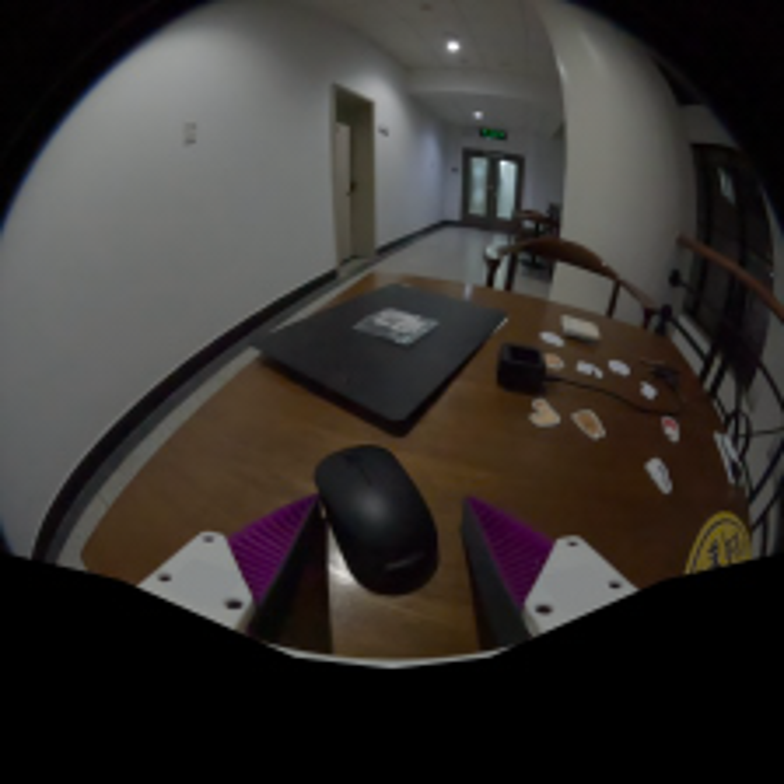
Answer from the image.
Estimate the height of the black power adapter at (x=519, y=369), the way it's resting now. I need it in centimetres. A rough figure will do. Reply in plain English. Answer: I'd say 3 cm.
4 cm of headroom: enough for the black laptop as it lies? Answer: Yep
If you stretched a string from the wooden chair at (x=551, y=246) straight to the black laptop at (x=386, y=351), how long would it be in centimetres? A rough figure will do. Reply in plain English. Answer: 108 cm
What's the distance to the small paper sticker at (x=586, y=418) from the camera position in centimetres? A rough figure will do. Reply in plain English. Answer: I'd estimate 27 cm.
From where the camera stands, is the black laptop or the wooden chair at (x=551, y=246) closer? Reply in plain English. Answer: the black laptop
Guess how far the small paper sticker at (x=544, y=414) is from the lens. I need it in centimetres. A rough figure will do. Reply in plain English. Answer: 28 cm or so.
